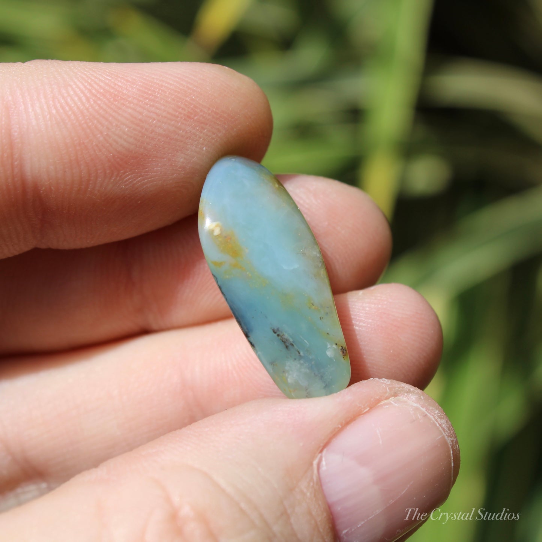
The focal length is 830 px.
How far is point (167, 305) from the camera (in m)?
0.109
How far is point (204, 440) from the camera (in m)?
0.086
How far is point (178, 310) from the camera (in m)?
0.110
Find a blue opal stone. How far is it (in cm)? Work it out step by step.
Position in the image: (272, 278)
Edge pixels: (220, 159), (323, 393)
Size in pixels = sqrt((323 - 220)**2 + (393 - 159)**2) = 256 px
Physical size ~ 2.8 cm
Depth = focal length * physical size / size in pixels = 830 * 2.8 / 256 = 9.1 cm
